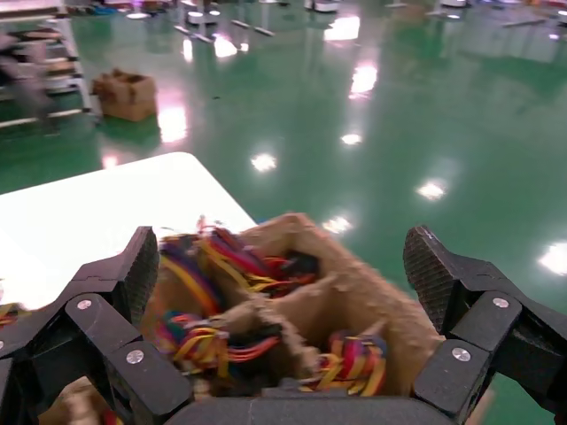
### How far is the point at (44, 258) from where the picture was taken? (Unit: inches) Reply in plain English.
The point at (44, 258) is at a depth of 29.7 inches.

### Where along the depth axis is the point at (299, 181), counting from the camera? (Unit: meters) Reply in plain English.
The point at (299, 181) appears at a camera distance of 2.268 meters.

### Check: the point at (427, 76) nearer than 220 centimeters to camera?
No.

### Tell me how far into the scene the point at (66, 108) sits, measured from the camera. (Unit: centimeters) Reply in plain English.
The distance from the camera to the point at (66, 108) is 285.1 centimeters.

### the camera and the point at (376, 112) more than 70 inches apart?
Yes.

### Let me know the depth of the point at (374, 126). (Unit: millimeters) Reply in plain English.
From the lens, the point at (374, 126) is about 2936 millimeters away.

